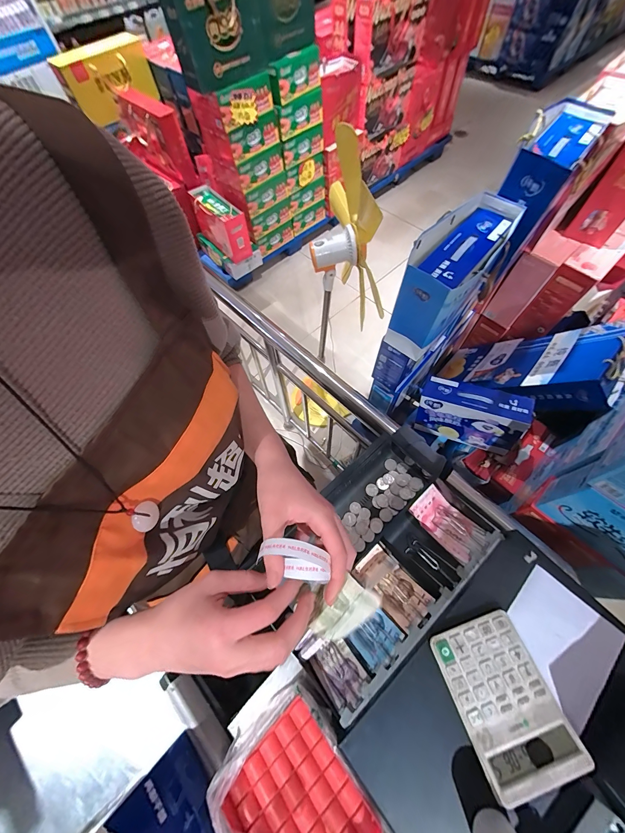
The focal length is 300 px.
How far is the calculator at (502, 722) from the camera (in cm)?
38.0
